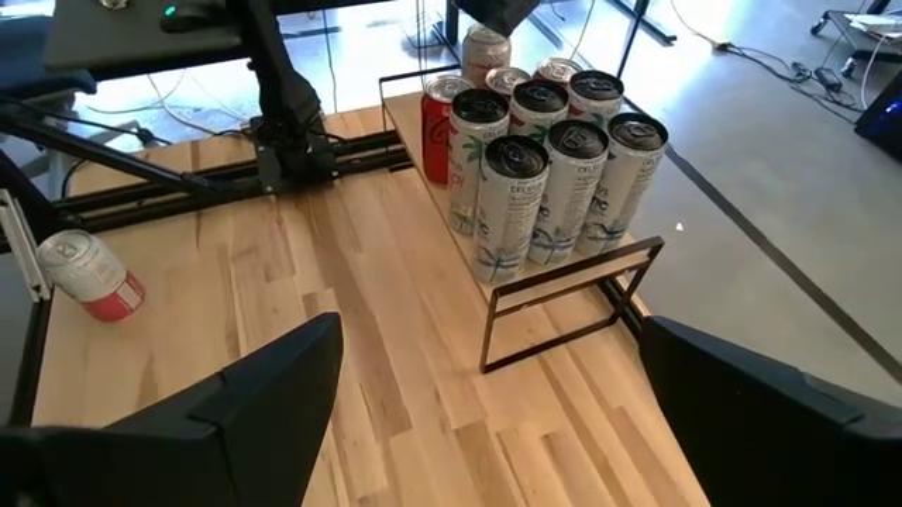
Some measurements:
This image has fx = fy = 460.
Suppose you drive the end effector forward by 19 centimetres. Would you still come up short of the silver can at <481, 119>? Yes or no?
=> Yes.
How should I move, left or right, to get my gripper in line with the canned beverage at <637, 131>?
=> Right.
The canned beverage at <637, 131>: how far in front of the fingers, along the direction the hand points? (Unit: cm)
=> About 33.1 centimetres.
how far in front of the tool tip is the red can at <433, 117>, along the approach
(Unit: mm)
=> About 434 millimetres.
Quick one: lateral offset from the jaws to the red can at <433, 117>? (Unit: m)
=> Left 0.042 metres.
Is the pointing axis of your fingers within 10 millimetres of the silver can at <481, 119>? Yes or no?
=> No.
